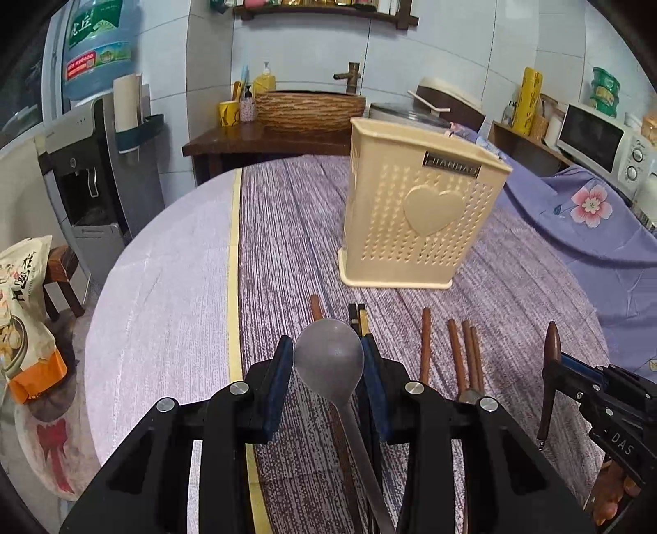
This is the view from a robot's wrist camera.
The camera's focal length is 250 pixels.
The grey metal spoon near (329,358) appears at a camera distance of 124 millimeters.
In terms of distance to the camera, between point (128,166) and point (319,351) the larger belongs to point (128,166).
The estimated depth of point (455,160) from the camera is 163 millimeters.
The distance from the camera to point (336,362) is 123 millimeters.
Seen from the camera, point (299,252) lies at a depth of 290 millimeters.
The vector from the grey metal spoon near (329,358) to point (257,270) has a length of 168 millimeters.
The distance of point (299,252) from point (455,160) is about 194 millimeters.
